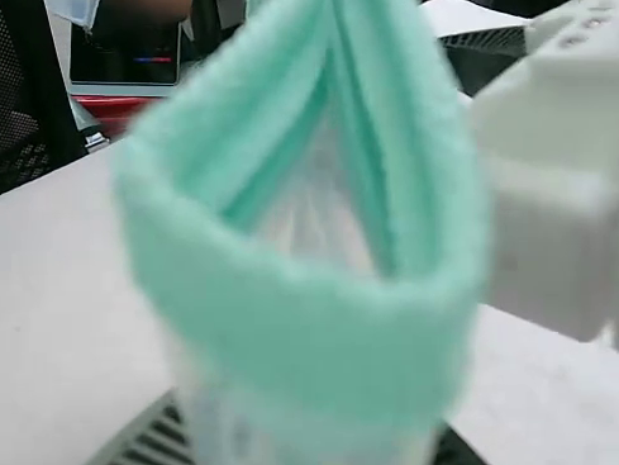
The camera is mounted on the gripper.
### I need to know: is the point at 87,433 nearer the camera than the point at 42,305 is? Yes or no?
Yes

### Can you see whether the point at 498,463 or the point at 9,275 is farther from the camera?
The point at 9,275

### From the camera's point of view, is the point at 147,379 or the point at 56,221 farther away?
The point at 56,221

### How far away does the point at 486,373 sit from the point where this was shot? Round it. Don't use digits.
Twenty-six centimetres

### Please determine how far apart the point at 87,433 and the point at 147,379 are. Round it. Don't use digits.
Three centimetres

